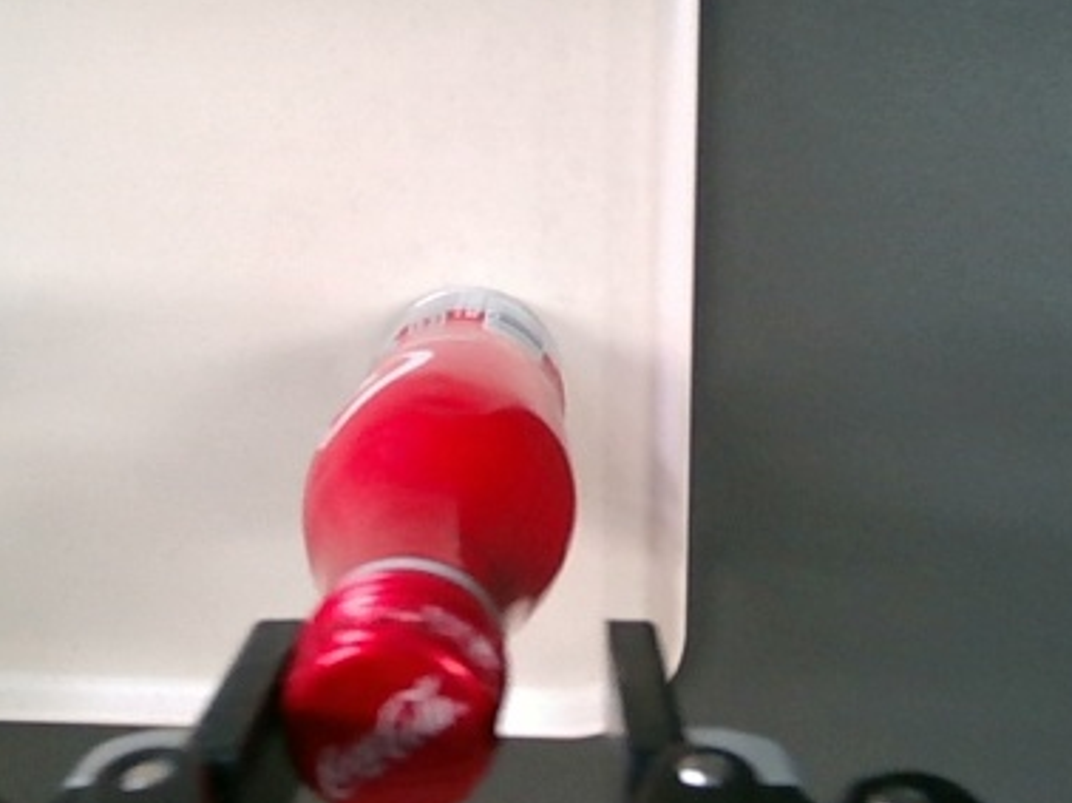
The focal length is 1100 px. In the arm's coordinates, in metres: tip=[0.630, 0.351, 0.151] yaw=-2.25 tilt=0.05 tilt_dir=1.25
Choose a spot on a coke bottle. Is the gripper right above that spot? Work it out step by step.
Coke bottle: at (438, 486)
Spot straight below the gripper: (440, 678)
Offset right in the picture ~ -0.002 m
Offset up in the picture ~ 0.022 m
Picture right, in the arm's axes = (cos(yaw), sin(yaw)) = (cos(-2.25), sin(-2.25)) = (-0.628, -0.778)
Picture up, in the arm's axes = (-sin(yaw), cos(yaw)) = (0.778, -0.628)
Move = offset right * picture right + offset up * picture up = -0.002 * (-0.628, -0.778) + 0.022 * (0.778, -0.628) = (0.018, -0.012) m
New position = tip + move = (0.630, 0.351) + (0.018, -0.012) = (0.648, 0.339) m
Distance to move = sqrt(0.018**2 + (-0.012)**2) = 0.022 m
Lined up (within 0.02 m)? 0.022 >= 0.02, so no
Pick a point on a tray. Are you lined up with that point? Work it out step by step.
Tray: at (15, 131)
Spot straight below the gripper: (440, 678)
Offset right in the picture ~ -0.136 m
Offset up in the picture ~ 0.081 m
Picture right, in the arm's axes = (cos(yaw), sin(yaw)) = (cos(-2.25), sin(-2.25)) = (-0.628, -0.778)
Picture up, in the arm's axes = (-sin(yaw), cos(yaw)) = (0.778, -0.628)
Move = offset right * picture right + offset up * picture up = -0.136 * (-0.628, -0.778) + 0.081 * (0.778, -0.628) = (0.148, 0.055) m
New position = tip + move = (0.630, 0.351) + (0.148, 0.055) = (0.778, 0.406) m
Distance to move = sqrt(0.148**2 + 0.055**2) = 0.158 m
Lined up (within 0.02 m)? 0.158 >= 0.02, so no
